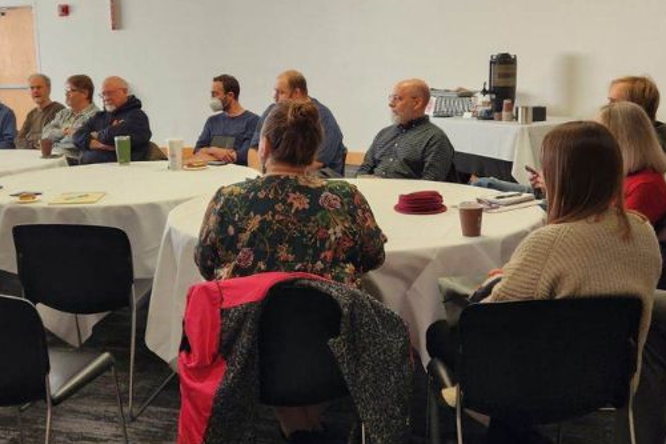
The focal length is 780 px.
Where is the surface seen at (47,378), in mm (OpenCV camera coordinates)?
(-774, 424, 2068)

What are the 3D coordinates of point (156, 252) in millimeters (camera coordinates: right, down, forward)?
(-767, 134, 3340)

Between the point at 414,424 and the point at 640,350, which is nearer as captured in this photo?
the point at 640,350

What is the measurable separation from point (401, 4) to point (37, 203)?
5003 millimetres

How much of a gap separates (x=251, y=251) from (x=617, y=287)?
37.9 inches

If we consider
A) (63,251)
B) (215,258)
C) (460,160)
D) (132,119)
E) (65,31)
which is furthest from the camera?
(65,31)

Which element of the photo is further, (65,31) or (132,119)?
(65,31)

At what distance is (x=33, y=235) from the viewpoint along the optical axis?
2.79 meters

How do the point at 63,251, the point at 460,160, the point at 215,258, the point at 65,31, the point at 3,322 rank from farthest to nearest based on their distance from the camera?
the point at 65,31 > the point at 460,160 > the point at 63,251 > the point at 215,258 > the point at 3,322

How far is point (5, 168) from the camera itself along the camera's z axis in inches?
172

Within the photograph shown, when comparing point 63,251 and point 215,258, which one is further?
point 63,251

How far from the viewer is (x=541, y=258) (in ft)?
6.75

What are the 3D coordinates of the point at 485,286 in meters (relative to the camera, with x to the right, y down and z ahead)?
(0.42, 0.18, 2.29)

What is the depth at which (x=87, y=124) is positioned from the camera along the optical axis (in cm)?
538

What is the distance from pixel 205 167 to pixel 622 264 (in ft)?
8.66

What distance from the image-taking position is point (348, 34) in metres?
7.84

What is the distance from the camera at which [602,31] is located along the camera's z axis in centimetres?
633

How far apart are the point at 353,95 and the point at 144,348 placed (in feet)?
15.9

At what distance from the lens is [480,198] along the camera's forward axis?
323 centimetres

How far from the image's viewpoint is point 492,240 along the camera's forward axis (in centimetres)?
264

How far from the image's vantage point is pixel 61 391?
2.12 meters

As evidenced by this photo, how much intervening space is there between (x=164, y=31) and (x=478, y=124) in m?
4.04

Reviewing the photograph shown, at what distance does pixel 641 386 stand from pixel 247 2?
669 cm
